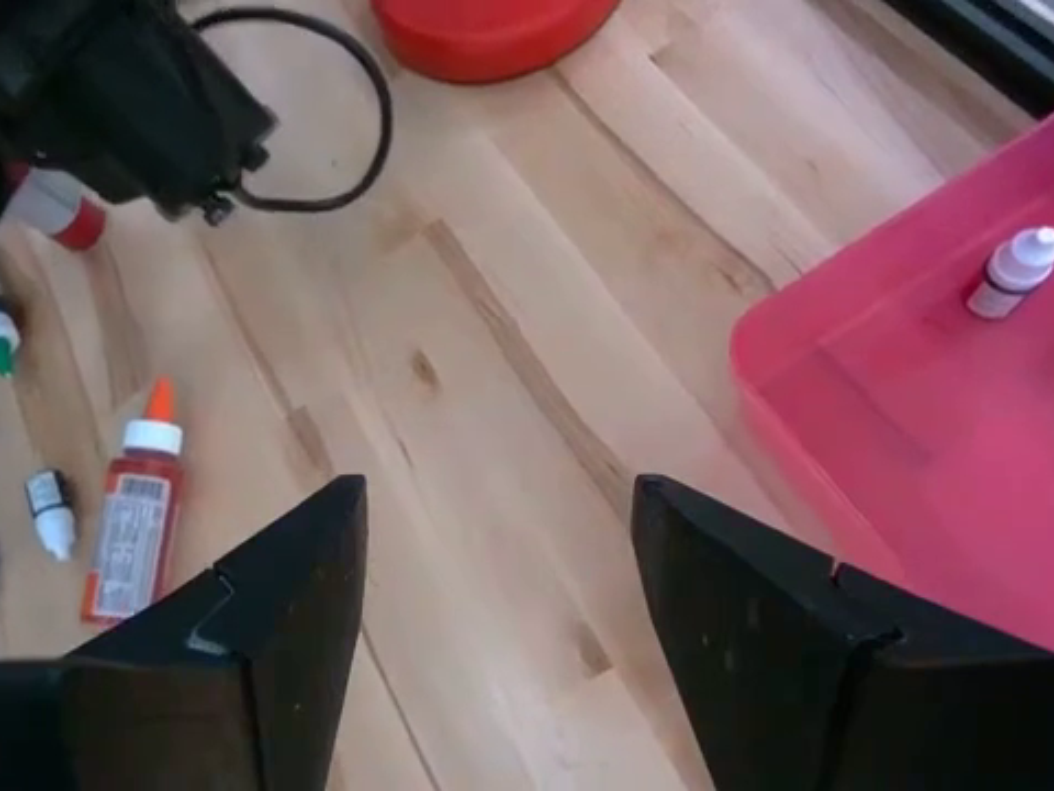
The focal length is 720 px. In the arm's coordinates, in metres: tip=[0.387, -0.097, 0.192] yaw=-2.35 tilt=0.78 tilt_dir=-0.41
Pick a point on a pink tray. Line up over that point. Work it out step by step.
Pink tray: at (956, 427)
Where the gripper would land: (641, 605)
Offset right in the picture: about 0.123 m
Offset up in the picture: about 0.063 m
Picture right, in the arm's axes = (cos(yaw), sin(yaw)) = (cos(-2.35), sin(-2.35)) = (-0.703, -0.711)
Picture up, in the arm's axes = (-sin(yaw), cos(yaw)) = (0.711, -0.703)
Move = offset right * picture right + offset up * picture up = 0.123 * (-0.703, -0.711) + 0.063 * (0.711, -0.703) = (-0.042, -0.132) m
New position = tip + move = (0.387, -0.097) + (-0.042, -0.132) = (0.345, -0.229) m
Length of the move = sqrt((-0.042)^2 + (-0.132)^2) = 0.139 m
Lined up before moving (within 0.02 m)? 0.139 >= 0.02, so no
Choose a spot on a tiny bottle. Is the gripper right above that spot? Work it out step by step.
Tiny bottle: at (126, 572)
Where the gripper would land: (641, 605)
Offset right in the picture: about -0.221 m
Offset up in the picture: about 0.016 m
Picture right, in the arm's axes = (cos(yaw), sin(yaw)) = (cos(-2.35), sin(-2.35)) = (-0.703, -0.711)
Picture up, in the arm's axes = (-sin(yaw), cos(yaw)) = (0.711, -0.703)
Move = offset right * picture right + offset up * picture up = -0.221 * (-0.703, -0.711) + 0.016 * (0.711, -0.703) = (0.167, 0.146) m
New position = tip + move = (0.387, -0.097) + (0.167, 0.146) = (0.554, 0.049) m
Length of the move = sqrt(0.167^2 + 0.146^2) = 0.222 m
Lined up (within 0.02 m)? 0.222 >= 0.02, so no
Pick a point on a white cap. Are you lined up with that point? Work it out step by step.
White cap: at (150, 436)
Where the gripper would land: (641, 605)
Offset right in the picture: about -0.220 m
Offset up in the picture: about 0.081 m
Picture right, in the arm's axes = (cos(yaw), sin(yaw)) = (cos(-2.35), sin(-2.35)) = (-0.703, -0.711)
Picture up, in the arm's axes = (-sin(yaw), cos(yaw)) = (0.711, -0.703)
Move = offset right * picture right + offset up * picture up = -0.220 * (-0.703, -0.711) + 0.081 * (0.711, -0.703) = (0.212, 0.099) m
New position = tip + move = (0.387, -0.097) + (0.212, 0.099) = (0.599, 0.002) m
Length of the move = sqrt(0.212^2 + 0.099^2) = 0.234 m
Lined up (within 0.02 m)? 0.234 >= 0.02, so no
